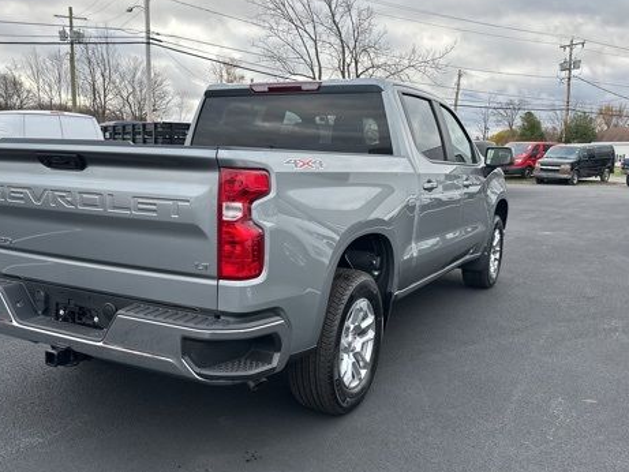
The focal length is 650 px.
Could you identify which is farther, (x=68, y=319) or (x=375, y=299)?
(x=375, y=299)

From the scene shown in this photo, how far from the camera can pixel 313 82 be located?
4.78m

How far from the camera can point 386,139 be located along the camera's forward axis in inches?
182

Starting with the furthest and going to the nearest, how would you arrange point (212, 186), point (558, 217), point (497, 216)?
point (558, 217), point (497, 216), point (212, 186)

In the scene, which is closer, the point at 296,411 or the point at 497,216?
the point at 296,411

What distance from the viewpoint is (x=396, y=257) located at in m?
4.37

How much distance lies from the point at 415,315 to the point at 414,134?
2.06 m

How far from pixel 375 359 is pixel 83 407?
6.09 feet

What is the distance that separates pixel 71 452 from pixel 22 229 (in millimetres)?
1214

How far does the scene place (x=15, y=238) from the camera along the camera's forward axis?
345 cm

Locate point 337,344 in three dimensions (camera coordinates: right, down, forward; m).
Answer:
(0.13, 0.60, 3.62)

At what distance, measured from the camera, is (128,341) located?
2938 millimetres

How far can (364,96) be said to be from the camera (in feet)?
15.4

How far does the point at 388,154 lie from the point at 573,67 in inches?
2284

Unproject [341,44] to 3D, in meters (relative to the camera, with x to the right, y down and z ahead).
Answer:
(1.12, -8.03, 27.96)

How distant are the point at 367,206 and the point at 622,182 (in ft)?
116

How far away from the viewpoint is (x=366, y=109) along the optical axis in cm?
471

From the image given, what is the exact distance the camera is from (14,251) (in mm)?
3466

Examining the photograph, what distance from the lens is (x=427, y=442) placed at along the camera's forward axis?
364 cm

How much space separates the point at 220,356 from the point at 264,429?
0.97 meters

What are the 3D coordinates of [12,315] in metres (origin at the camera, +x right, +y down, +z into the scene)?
(-1.59, 0.42, 3.33)

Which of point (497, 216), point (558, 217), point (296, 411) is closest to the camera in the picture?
point (296, 411)
